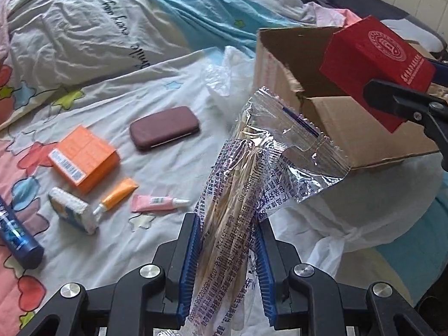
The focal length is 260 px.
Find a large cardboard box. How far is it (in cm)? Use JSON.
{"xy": [288, 55], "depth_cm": 37.0}
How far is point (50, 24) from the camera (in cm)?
41.5
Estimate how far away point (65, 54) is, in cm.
43.1
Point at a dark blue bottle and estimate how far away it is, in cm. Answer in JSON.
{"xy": [21, 243], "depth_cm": 23.7}
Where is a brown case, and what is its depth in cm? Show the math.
Location: (164, 126)
Edges: (131, 138), (195, 116)
Apparent size = √((195 − 131)² + (138 − 116)²) = 68 px
True size ≈ 10.6 cm
Distance = focal length × true size / apparent size = 260 × 10.6 / 68 = 40.5 cm
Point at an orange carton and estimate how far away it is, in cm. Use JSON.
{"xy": [83, 157], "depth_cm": 33.2}
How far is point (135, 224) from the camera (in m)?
0.302
